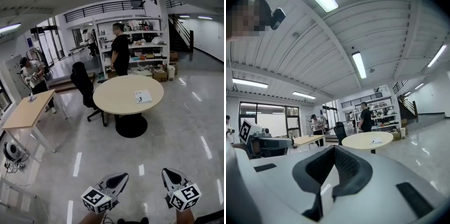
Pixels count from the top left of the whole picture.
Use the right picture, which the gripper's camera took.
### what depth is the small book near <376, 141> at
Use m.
0.90

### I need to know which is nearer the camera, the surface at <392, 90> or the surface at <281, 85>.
surface at <281, 85>

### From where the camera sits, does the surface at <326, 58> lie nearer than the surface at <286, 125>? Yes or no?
Yes.

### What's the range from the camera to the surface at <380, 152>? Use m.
1.61

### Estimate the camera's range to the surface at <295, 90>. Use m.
2.72

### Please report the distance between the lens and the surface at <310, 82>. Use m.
2.47

